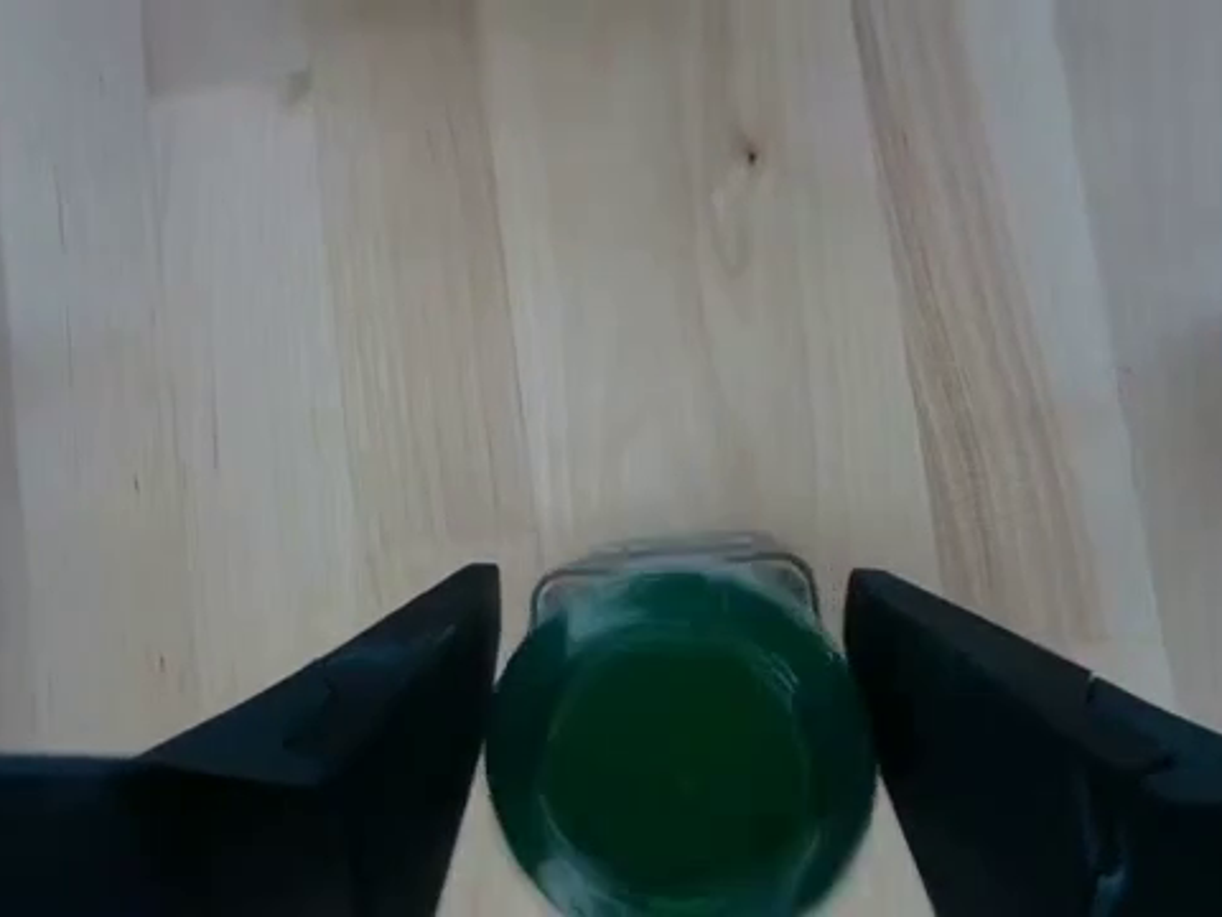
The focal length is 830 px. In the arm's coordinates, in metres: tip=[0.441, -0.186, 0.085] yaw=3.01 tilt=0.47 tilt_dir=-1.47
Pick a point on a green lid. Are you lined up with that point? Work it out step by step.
Green lid: at (678, 742)
Spot straight below the gripper: (671, 611)
Gap right in the picture ≈ 0.002 m
Gap up in the picture ≈ -0.011 m
Picture right, in the arm's axes = (cos(yaw), sin(yaw)) = (cos(3.01), sin(3.01)) = (-0.991, 0.131)
Picture up, in the arm's axes = (-sin(yaw), cos(yaw)) = (-0.131, -0.991)
Move = gap right × picture right + gap up × picture up = 0.002 × (-0.991, 0.131) + (-0.011) × (-0.131, -0.991) = (-0.001, 0.011) m
New position = tip + move = (0.441, -0.186) + (-0.001, 0.011) = (0.440, -0.175) m
Length of the move = √((-0.001)² + 0.011²) = 0.011 m
Lined up (within 0.02 m)? 0.011 < 0.02, so yes
